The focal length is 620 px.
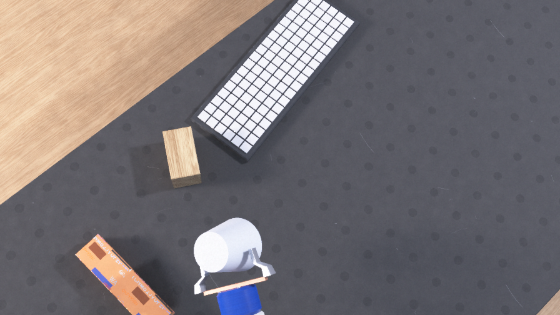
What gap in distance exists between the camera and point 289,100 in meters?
1.127

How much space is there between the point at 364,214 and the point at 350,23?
1.218 ft

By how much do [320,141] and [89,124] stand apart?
0.952m

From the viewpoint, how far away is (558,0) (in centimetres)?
125.9

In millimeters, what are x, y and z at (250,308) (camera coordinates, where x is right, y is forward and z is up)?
(-41, 870, -214)

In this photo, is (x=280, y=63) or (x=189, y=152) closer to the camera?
(x=189, y=152)

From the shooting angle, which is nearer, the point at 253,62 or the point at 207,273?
the point at 207,273

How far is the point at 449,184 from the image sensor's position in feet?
3.677

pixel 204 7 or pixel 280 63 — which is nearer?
pixel 280 63

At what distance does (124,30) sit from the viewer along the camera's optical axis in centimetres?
193.0

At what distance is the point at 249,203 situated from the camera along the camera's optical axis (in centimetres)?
108.1

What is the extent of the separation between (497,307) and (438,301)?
0.103 meters

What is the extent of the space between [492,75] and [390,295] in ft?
1.562

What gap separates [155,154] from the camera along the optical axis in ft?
3.592

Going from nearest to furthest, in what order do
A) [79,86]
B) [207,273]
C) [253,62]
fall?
[207,273] < [253,62] < [79,86]

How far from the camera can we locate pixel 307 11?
1.187m

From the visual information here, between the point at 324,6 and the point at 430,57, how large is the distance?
23.0cm

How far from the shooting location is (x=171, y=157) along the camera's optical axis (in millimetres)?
1032

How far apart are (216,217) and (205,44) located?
98.9cm

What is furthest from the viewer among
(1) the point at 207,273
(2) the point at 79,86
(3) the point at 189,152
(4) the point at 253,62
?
(2) the point at 79,86

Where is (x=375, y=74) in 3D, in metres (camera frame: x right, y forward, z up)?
(0.182, 1.176, 0.158)

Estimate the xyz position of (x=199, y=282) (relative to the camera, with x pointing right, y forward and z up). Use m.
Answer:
(-0.120, 0.917, -0.186)

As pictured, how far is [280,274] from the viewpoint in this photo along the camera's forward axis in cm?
104.8
